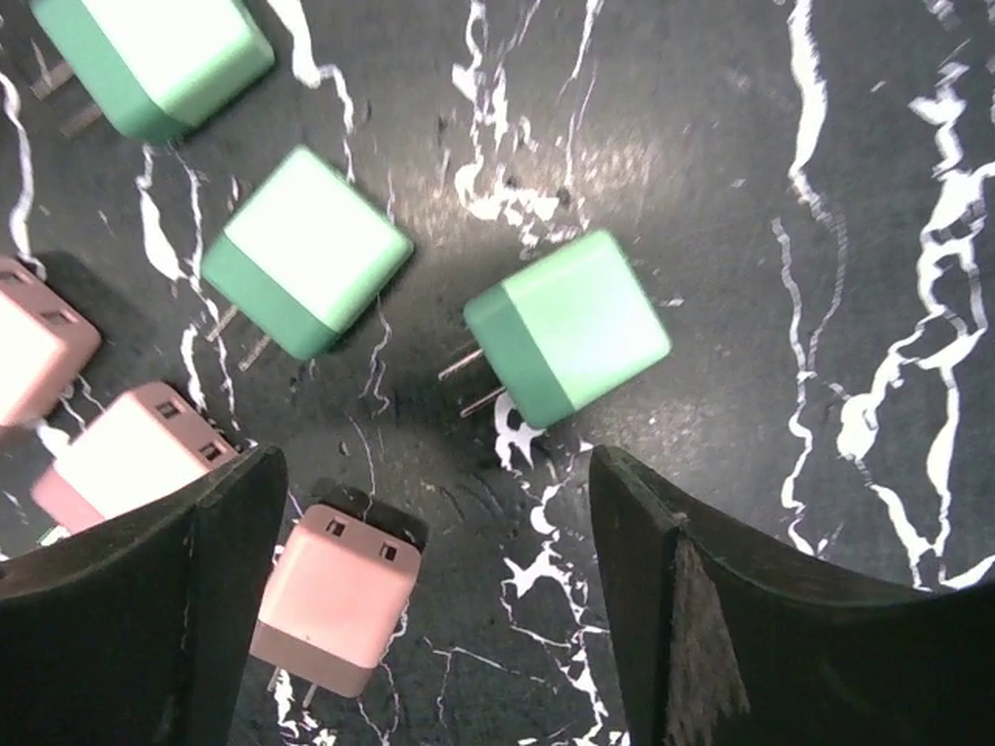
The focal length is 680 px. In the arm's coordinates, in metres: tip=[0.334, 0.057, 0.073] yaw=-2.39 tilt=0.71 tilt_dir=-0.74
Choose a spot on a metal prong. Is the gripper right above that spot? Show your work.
Metal prong: at (474, 407)
Spot straight below the gripper: (455, 401)
Offset right in the image ≈ 0.006 m
Offset up in the image ≈ -0.002 m
Image right, in the arm's axes = (cos(yaw), sin(yaw)) = (cos(-2.39), sin(-2.39)) = (-0.731, -0.683)
Image up, in the arm's axes = (-sin(yaw), cos(yaw)) = (0.683, -0.731)
Move = offset right × image right + offset up × image up = 0.006 × (-0.731, -0.683) + (-0.002) × (0.683, -0.731) = (-0.006, -0.003) m
Goal = tip + move = (0.334, 0.057) + (-0.006, -0.003) = (0.328, 0.054) m
Distance to move = √((-0.006)² + (-0.003)²) = 0.007 m
Lined up (within 0.02 m)? 0.007 < 0.02, so yes
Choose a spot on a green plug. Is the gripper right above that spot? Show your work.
Green plug: at (164, 58)
Spot straight below the gripper: (455, 401)
Offset right in the image ≈ -0.073 m
Offset up in the image ≈ 0.096 m
Image right, in the arm's axes = (cos(yaw), sin(yaw)) = (cos(-2.39), sin(-2.39)) = (-0.731, -0.683)
Image up, in the arm's axes = (-sin(yaw), cos(yaw)) = (0.683, -0.731)
Move = offset right × image right + offset up × image up = -0.073 × (-0.731, -0.683) + 0.096 × (0.683, -0.731) = (0.119, -0.020) m
Goal = tip + move = (0.334, 0.057) + (0.119, -0.020) = (0.453, 0.037) m
Distance to move = √(0.119² + (-0.020)²) = 0.121 m
Lined up (within 0.02 m)? 0.121 ≥ 0.02, so no
